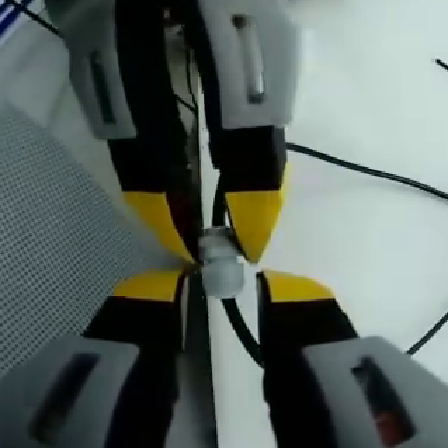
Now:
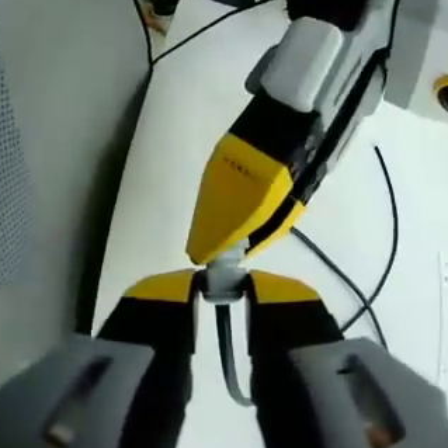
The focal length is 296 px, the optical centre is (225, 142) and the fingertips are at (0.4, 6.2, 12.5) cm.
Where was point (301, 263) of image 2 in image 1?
[414, 209]
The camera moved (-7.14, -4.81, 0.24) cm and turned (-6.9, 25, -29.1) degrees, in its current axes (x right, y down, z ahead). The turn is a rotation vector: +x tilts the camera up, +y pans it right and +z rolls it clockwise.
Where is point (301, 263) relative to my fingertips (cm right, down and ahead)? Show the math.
In image 1: (414, 209)
Lens distortion: too large to triangulate
Depth by eye ~ 30.5 cm
Right of the camera ~ 8.5 cm
Down from the camera ~ 13.6 cm
From the fingertips = (right, down, depth) - fingertips = (8.5, 13.6, 30.5) - (0.4, 6.2, 12.5) = (8.1, 7.4, 18.0) cm
Would the fingertips close on that exact spot? no
